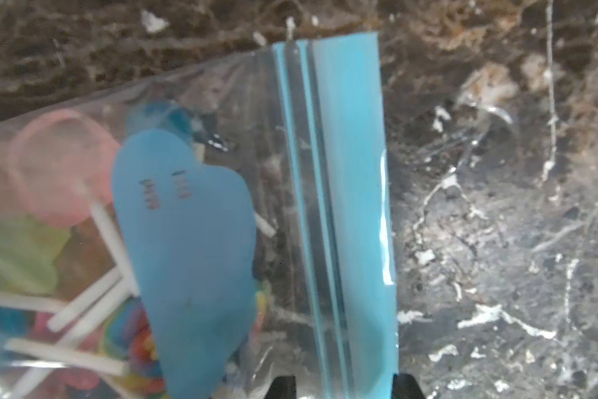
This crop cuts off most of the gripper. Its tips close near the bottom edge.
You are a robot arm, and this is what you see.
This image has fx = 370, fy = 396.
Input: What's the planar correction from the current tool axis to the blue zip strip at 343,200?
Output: right by 1 millimeter / up by 41 millimeters
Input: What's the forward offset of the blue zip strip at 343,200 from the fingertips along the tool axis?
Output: around 23 millimeters
